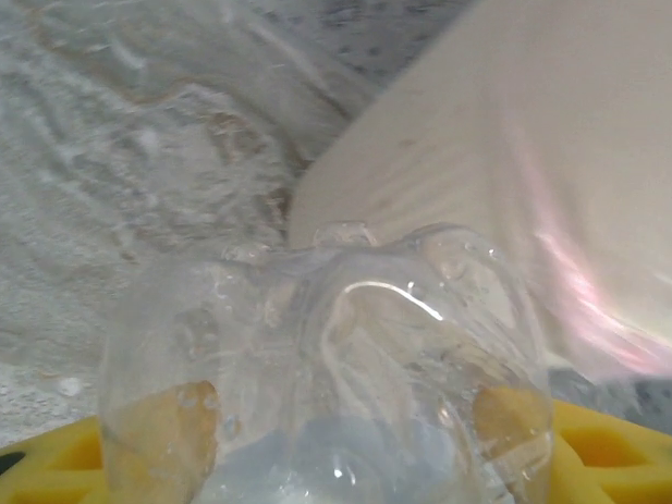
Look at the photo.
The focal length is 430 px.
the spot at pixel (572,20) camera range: 149 mm.
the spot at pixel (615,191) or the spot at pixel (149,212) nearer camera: The spot at pixel (615,191).
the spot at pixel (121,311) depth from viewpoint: 258 mm.
